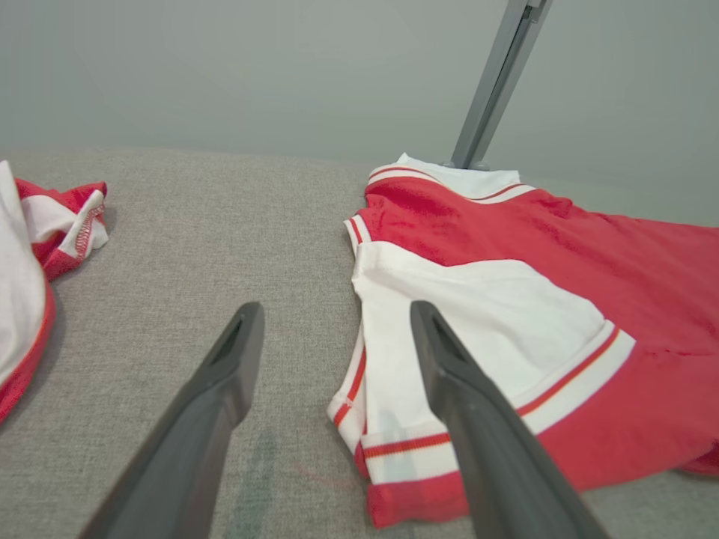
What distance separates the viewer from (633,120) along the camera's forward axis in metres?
0.676

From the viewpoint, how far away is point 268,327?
192 millimetres

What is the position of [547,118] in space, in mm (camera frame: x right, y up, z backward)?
(334, 268, -659)

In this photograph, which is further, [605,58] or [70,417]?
[605,58]

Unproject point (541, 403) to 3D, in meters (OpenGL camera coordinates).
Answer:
(0.081, -0.060, -0.169)

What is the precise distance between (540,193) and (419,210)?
0.111 meters

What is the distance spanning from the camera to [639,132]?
695 mm

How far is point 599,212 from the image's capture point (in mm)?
331

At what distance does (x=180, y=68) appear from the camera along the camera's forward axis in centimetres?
51.0

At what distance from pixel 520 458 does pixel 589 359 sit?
0.149m

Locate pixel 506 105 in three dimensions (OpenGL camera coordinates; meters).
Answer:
(0.251, 0.281, -0.633)

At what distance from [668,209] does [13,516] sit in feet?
1.834

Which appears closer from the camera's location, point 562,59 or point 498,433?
point 498,433

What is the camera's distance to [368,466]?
0.141 m

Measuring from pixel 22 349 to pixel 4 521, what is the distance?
2.47 inches

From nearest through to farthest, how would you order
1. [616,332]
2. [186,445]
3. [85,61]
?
[186,445] < [616,332] < [85,61]

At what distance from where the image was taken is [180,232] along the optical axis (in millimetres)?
238

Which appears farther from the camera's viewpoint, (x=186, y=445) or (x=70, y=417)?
(x=70, y=417)

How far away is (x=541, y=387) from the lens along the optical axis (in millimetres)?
173

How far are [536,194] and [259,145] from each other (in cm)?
45.7

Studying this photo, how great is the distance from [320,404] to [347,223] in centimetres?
12.6

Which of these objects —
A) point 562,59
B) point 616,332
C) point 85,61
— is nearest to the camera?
point 616,332

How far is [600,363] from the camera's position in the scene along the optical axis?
0.182 meters
